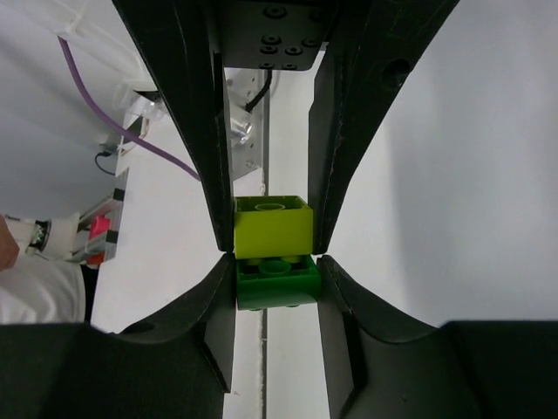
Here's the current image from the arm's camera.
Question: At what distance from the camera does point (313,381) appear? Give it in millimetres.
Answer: Approximately 341 mm

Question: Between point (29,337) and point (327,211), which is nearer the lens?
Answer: Point (29,337)

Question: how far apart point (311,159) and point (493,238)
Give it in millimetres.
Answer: Approximately 191 mm

